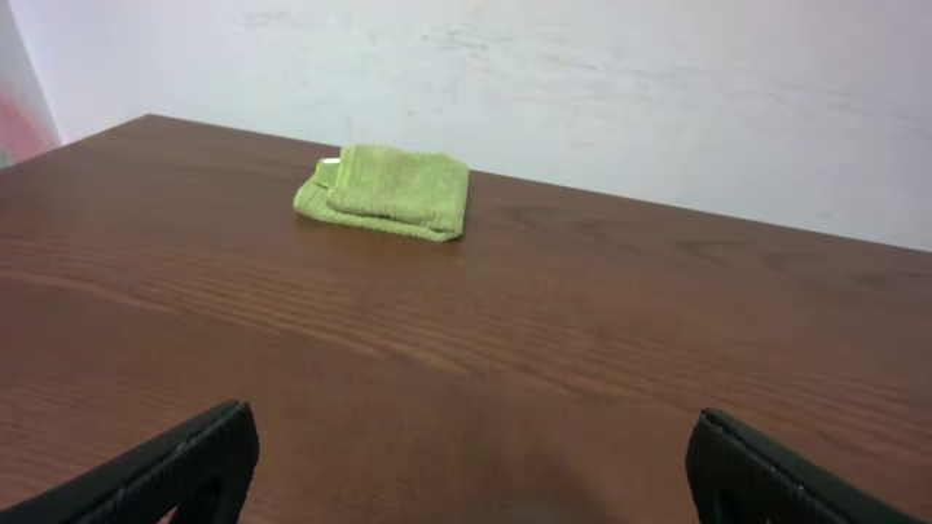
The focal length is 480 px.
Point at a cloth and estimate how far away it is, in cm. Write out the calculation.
Position in the image: (393, 189)
Edge pixels: (313, 175), (465, 202)
Size in pixels = √((465 − 313)² + (202 − 175)²) = 154 px
Actual size ≈ 16.0 cm
Distance from the camera = focal length × actual size / size in pixels = 480 × 16.0 / 154 = 49.9 cm
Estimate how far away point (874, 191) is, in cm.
57.6
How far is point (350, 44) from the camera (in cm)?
58.1
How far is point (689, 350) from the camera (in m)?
0.374
